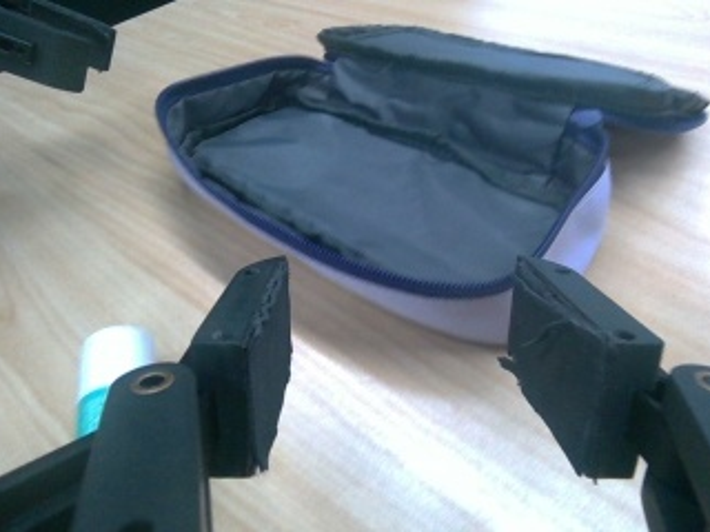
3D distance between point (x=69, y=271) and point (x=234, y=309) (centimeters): 19.7
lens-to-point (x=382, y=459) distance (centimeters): 15.8
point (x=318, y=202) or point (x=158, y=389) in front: point (x=158, y=389)
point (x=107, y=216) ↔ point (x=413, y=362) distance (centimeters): 18.8
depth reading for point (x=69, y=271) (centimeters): 23.7
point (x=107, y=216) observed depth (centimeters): 26.4
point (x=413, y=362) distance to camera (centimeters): 18.1
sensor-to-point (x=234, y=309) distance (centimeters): 8.0
